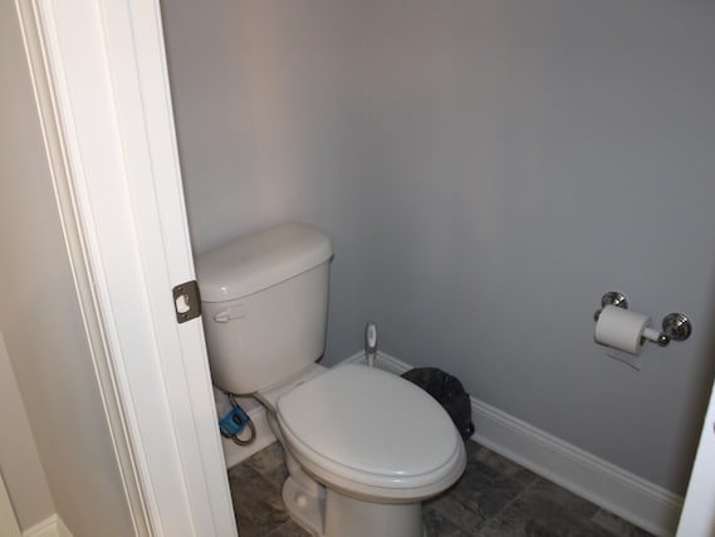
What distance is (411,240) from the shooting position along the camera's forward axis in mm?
2057

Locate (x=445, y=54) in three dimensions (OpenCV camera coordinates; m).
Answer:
(0.26, -0.63, 1.76)

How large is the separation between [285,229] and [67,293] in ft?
2.99

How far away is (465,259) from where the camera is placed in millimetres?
1909

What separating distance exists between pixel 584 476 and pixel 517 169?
3.10 ft

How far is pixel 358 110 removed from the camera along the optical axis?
2.02 metres

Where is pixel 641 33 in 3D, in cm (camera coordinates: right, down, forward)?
(65, -54, 136)

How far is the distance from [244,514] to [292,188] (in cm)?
101

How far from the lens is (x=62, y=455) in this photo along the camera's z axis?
138 cm

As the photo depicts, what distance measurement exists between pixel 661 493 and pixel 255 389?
1175 millimetres

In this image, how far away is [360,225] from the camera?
7.04 feet

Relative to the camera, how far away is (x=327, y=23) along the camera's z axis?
1.83 meters

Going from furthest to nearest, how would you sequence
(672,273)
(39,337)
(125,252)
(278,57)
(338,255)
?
1. (338,255)
2. (278,57)
3. (672,273)
4. (39,337)
5. (125,252)

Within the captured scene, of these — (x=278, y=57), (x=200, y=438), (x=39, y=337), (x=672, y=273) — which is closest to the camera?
(x=200, y=438)

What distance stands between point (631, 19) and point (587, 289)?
688 mm

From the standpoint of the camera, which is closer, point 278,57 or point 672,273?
point 672,273

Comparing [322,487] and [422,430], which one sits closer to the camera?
[422,430]

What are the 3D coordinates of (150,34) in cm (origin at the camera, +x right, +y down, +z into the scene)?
(-26, -29, 76)

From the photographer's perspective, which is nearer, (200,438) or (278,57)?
(200,438)

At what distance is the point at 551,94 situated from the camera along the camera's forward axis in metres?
1.55

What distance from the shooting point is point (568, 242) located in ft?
5.37

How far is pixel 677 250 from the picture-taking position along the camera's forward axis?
4.70ft

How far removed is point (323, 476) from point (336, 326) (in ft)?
2.67
